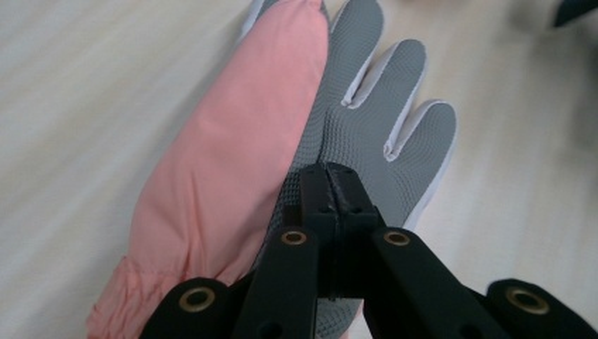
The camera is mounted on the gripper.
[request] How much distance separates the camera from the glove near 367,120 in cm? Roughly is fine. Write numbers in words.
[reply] Fourteen centimetres
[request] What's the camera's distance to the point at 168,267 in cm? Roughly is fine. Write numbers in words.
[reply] Ten centimetres
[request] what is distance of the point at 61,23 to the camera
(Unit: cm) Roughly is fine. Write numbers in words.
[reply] Fifteen centimetres
